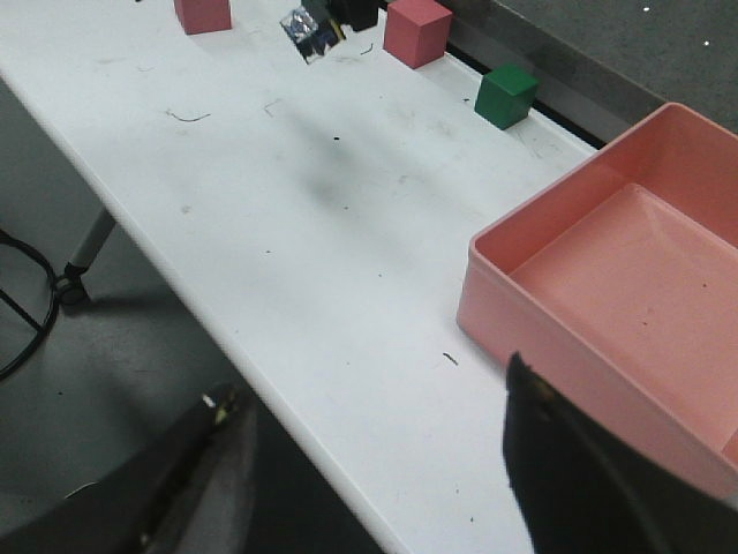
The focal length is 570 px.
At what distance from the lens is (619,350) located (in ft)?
1.641

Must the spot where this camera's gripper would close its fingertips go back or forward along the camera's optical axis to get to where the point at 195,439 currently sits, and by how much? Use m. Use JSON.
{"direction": "back", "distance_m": 0.029}

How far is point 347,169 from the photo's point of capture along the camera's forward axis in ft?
2.020

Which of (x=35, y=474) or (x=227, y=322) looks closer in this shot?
(x=227, y=322)

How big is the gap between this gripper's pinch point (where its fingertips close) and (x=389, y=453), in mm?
330

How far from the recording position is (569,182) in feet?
1.630

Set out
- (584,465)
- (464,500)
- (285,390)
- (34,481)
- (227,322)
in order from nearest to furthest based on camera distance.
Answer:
(584,465) → (464,500) → (285,390) → (227,322) → (34,481)

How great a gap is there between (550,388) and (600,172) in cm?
48.8

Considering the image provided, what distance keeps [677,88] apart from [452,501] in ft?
1.570

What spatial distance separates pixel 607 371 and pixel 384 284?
211 mm

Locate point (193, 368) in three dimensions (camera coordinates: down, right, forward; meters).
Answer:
(0.230, -0.376, 1.245)

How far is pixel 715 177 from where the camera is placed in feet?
1.858

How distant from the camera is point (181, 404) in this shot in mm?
1194

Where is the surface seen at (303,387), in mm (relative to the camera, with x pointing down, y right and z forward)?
(99, -49, 454)

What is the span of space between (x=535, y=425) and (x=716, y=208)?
592 mm

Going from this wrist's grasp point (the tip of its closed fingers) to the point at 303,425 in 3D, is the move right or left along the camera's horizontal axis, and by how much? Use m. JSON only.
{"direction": "left", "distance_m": 0.050}

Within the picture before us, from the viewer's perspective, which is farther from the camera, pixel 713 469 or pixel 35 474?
pixel 35 474

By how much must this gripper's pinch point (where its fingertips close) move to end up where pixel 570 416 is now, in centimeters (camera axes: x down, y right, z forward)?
(-0.7, 3.0, -2.5)

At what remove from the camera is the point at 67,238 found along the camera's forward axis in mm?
1424

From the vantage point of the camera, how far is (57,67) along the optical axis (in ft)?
2.197

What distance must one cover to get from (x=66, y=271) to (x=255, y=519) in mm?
694

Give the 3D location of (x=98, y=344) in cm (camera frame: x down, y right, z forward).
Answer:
(17.8, -58.8, 126.2)

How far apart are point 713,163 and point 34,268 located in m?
1.394

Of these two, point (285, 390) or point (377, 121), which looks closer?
point (285, 390)

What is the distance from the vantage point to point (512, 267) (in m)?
0.534

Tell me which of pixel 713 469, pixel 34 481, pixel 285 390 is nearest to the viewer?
pixel 713 469

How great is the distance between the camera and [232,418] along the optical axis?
3.90 inches
